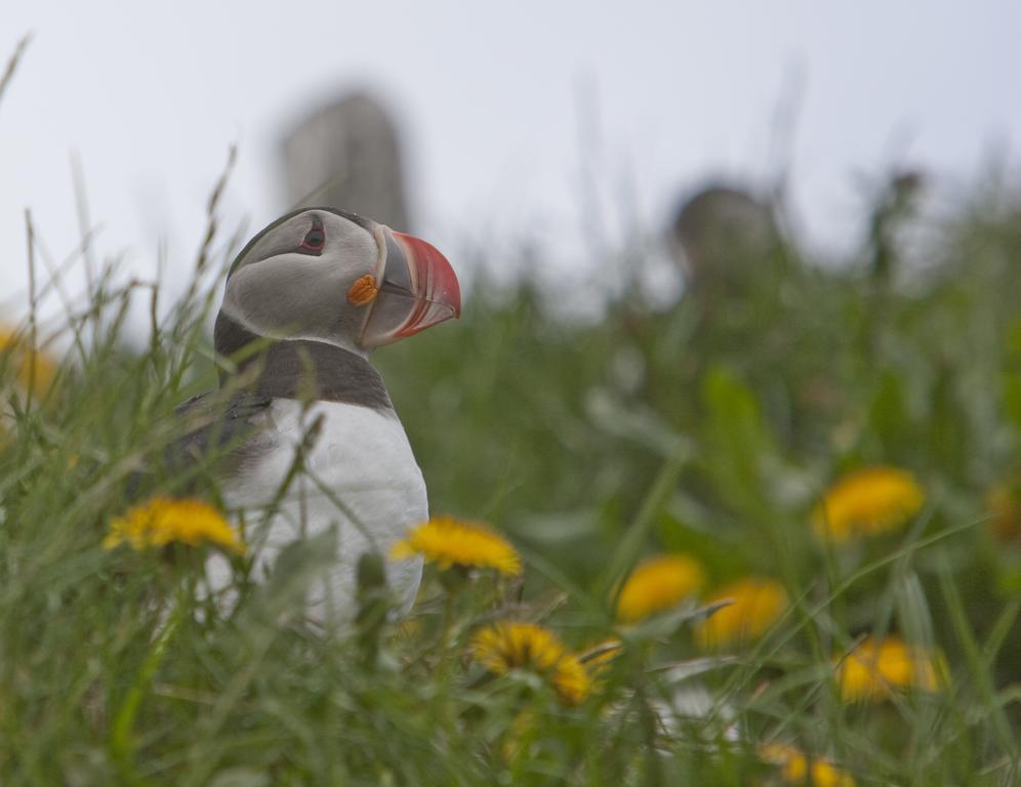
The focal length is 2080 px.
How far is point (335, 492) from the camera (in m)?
0.702
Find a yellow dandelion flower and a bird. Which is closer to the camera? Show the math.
Yellow dandelion flower: pixel (172, 526), depth ≈ 64.7 cm
Bird: pixel (317, 398), depth ≈ 73.2 cm
Depths: 64.7 < 73.2
Closer to the camera: yellow dandelion flower
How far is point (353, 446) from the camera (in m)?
0.729
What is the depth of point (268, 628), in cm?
64.0
